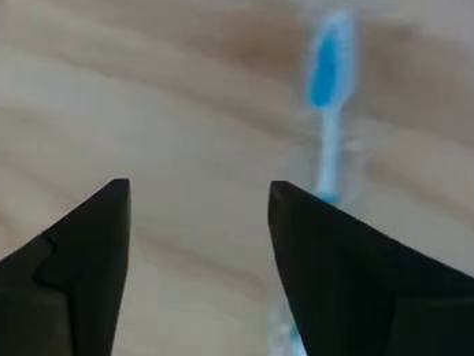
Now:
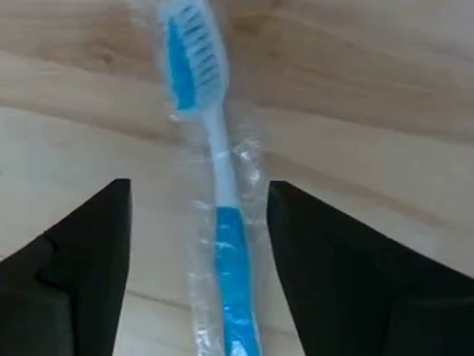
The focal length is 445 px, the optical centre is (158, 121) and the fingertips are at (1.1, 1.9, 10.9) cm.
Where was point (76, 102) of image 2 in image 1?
[214, 90]
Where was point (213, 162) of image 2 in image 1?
[322, 154]
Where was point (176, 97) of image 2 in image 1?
[313, 94]
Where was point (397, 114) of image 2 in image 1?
out of view
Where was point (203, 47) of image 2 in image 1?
[342, 58]
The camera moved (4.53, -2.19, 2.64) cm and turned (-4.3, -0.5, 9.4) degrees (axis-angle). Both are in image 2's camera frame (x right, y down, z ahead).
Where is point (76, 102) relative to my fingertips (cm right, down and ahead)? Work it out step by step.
In image 1: (214, 90)
Lens distortion: small
With the camera's turn undone = (214, 90) rotated by (4.3, 0.5, -9.4) degrees = (210, 47)
Disparity in x = 210 - 76 = 134 px
Pixels from centre = 210 - 158 = 52 px
Depth = (focal length × move right - pixels from centre × move ahead) / disparity = (445 × 4.53 - 52 × 2.64) / 134 = (2015.85 - 137.28) / 134 = 1878.57 / 134 = 14.0 cm
Right of the camera = (x - centre x) × depth / focal length = (76 - 158) × 14.0 / 445 = -2.6 cm
Down from the camera = (y - centre y) × depth / focal length = (102 - 121) × 14.0 / 445 = -0.6 cm
From the fingertips = (right, down, depth) - fingertips = (-2.6, -0.6, 14.0) - (1.1, 1.9, 10.9) = (-3.7, -2.5, 3.1) cm
Between the fingers? no
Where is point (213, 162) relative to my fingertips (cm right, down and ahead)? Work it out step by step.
In image 1: (322, 154)
Lens distortion: small
With the camera's turn undone = (322, 154) rotated by (4.3, 0.5, -9.4) degrees = (327, 93)
Disparity in x = 327 - 213 = 114 px
Pixels from centre = 327 - 158 = 169 px
Depth = (focal length × move right - pixels from centre × move ahead) / disparity = (445 × 4.53 - 169 × 2.64) / 114 = (2015.85 - 446.16) / 114 = 1569.69 / 114 = 13.8 cm
Right of the camera = (x - centre x) × depth / focal length = (213 - 158) × 13.8 / 445 = 1.7 cm
Down from the camera = (y - centre y) × depth / focal length = (162 - 121) × 13.8 / 445 = 1.3 cm
From the fingertips = (right, down, depth) - fingertips = (1.7, 1.3, 13.8) - (1.1, 1.9, 10.9) = (0.6, -0.6, 2.9) cm
Between the fingers? no
